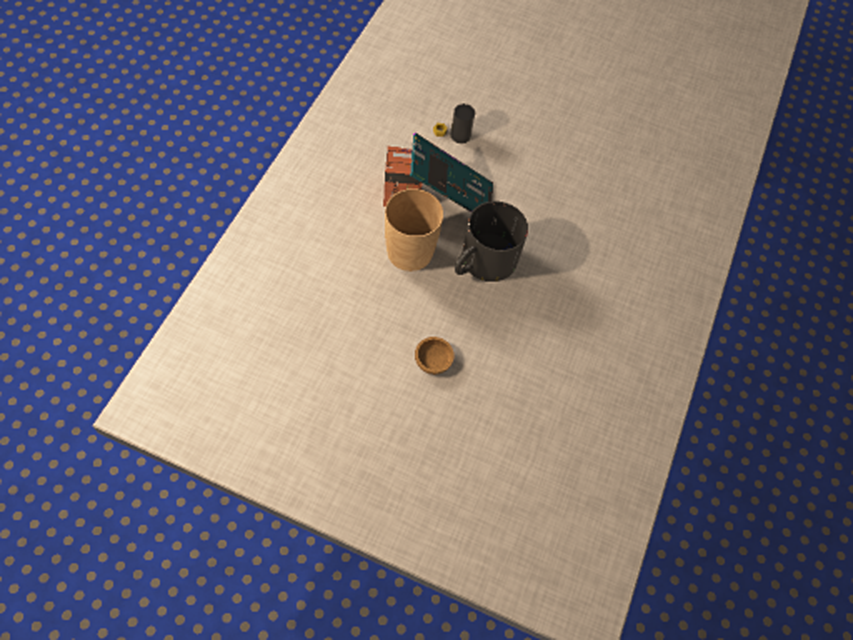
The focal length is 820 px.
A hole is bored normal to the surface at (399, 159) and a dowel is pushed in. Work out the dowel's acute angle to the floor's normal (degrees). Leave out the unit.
0
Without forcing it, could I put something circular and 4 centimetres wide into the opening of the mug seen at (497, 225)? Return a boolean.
true
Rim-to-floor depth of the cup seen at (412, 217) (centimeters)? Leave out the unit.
9
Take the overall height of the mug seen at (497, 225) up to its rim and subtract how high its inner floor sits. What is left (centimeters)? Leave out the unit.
8
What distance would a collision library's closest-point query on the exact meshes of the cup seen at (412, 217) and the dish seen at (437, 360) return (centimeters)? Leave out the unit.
11
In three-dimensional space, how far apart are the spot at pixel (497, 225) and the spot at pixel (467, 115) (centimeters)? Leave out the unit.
18
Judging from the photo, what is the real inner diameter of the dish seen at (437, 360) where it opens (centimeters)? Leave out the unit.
4
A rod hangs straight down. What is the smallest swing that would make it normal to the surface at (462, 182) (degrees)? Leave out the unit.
37
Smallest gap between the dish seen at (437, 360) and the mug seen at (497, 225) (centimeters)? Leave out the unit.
9
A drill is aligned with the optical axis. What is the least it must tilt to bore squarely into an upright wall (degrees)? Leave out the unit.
62
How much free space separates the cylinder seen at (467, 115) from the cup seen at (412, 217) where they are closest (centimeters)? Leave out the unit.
18
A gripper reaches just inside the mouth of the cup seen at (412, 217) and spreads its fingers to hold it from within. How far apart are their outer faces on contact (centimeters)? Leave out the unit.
7
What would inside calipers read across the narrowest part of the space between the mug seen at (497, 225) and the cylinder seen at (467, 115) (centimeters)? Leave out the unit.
17
